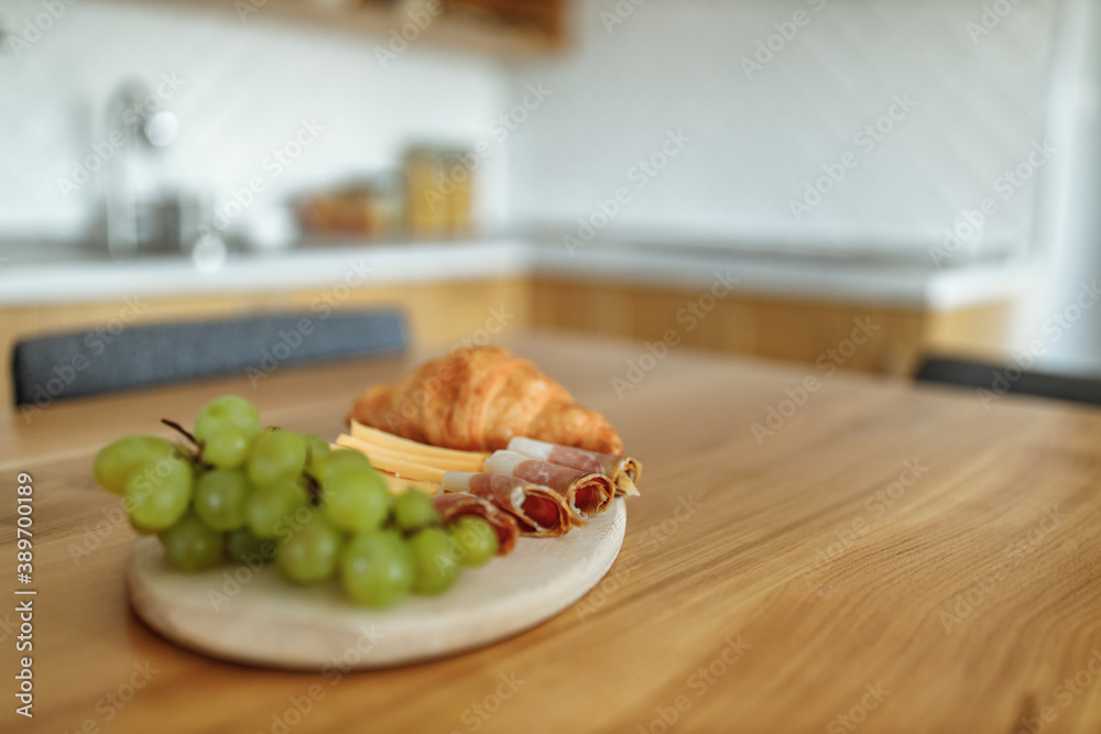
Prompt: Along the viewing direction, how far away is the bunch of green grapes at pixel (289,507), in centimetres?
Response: 56.7 cm

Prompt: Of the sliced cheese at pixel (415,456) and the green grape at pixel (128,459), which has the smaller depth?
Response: the green grape

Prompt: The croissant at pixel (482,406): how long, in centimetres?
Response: 12.7 cm

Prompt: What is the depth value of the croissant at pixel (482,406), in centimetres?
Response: 72.6 cm

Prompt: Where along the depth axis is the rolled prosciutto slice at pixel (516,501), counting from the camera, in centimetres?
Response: 62.7 cm

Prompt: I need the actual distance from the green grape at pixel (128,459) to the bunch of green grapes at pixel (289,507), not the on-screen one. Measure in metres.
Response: 0.080 m

